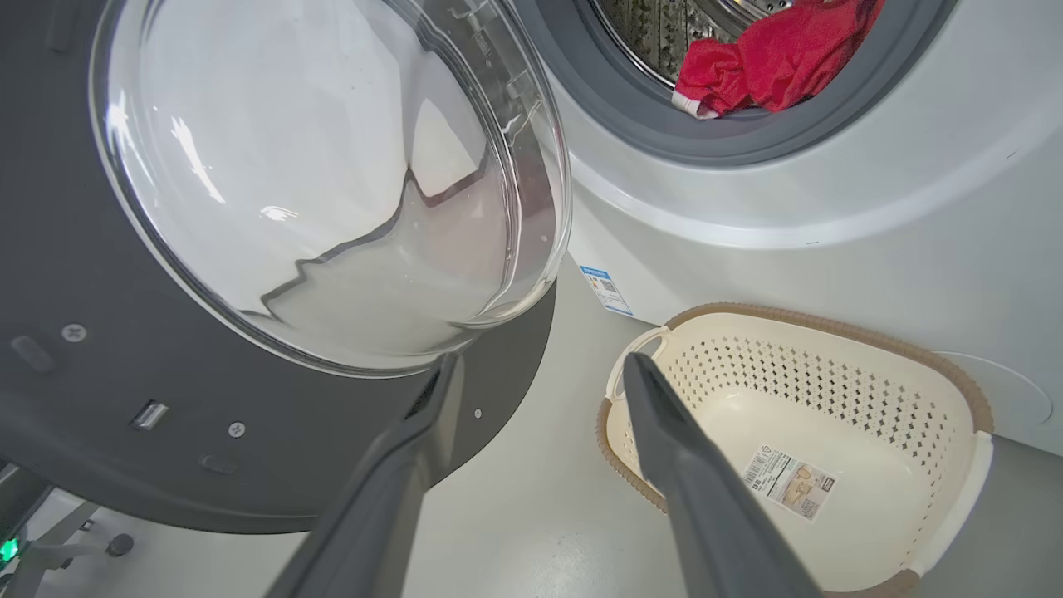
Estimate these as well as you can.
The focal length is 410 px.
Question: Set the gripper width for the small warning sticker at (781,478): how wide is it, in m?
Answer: roughly 0.056 meters

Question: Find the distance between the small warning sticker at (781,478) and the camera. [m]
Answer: Its depth is about 0.451 meters.

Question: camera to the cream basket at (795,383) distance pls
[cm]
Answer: About 47.4 centimeters.

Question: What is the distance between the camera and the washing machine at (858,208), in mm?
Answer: 303 millimeters or so.

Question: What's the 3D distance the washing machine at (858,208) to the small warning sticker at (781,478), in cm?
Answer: Best guess: 30.2 centimeters.

